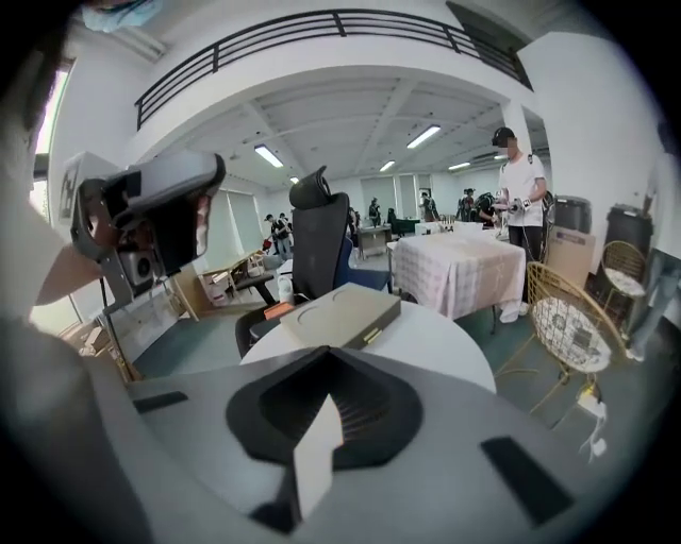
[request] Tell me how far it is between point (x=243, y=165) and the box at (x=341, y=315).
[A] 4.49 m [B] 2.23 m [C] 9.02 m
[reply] A
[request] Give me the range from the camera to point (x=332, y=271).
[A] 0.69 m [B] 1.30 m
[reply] A
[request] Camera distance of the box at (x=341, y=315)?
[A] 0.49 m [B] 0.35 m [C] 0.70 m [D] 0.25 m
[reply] B
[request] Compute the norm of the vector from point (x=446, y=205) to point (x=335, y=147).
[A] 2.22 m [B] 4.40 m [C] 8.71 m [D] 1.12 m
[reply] B
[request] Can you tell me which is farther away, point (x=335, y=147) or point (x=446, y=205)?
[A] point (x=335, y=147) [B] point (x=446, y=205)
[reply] B
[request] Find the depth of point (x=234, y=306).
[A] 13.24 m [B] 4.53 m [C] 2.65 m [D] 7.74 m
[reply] C
